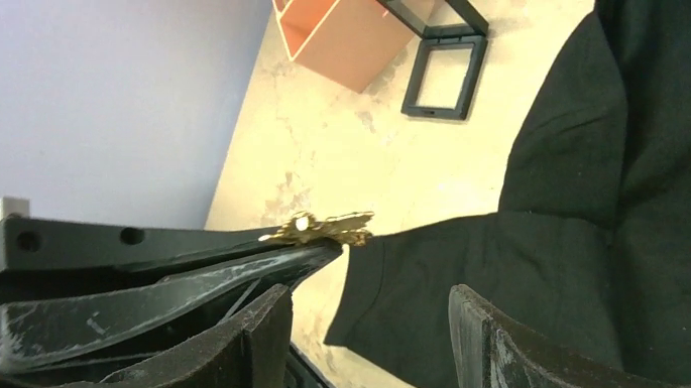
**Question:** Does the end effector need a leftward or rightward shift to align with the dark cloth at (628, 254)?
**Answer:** Right

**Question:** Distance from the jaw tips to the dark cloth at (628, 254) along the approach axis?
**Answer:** Around 8.1 centimeters

